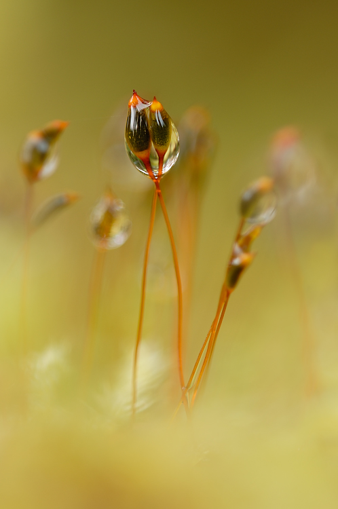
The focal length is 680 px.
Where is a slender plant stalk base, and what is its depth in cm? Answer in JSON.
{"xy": [142, 301], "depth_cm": 3.2}
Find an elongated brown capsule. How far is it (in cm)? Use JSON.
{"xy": [138, 129], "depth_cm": 2.9}
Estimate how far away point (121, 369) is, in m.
0.042
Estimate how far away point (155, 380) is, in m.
0.040
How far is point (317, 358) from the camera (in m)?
0.044
